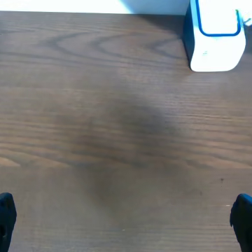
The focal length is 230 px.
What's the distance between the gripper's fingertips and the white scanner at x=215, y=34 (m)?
0.374 m

